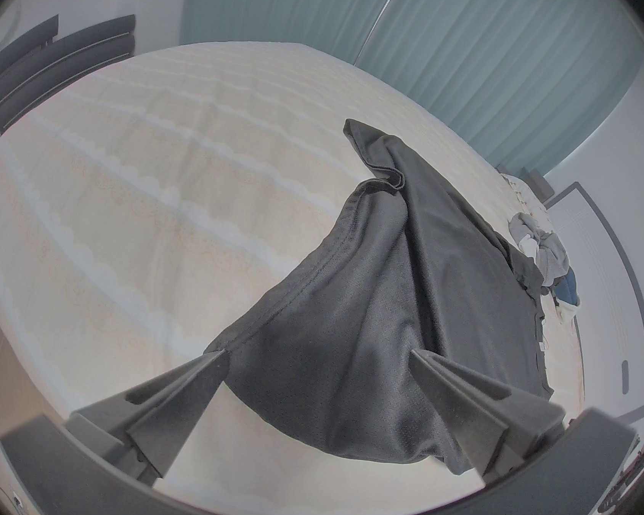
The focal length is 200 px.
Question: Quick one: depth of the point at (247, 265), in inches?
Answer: It's roughly 5.0 in from the lens.

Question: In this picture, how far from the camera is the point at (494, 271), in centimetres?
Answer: Approximately 25.6 cm.

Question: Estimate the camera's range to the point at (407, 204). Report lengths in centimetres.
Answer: That's 21.4 cm.

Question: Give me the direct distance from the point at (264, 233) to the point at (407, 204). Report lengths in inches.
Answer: 6.5 in or so.

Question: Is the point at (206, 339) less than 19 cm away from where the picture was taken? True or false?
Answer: True.

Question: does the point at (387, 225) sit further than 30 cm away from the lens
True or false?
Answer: False.

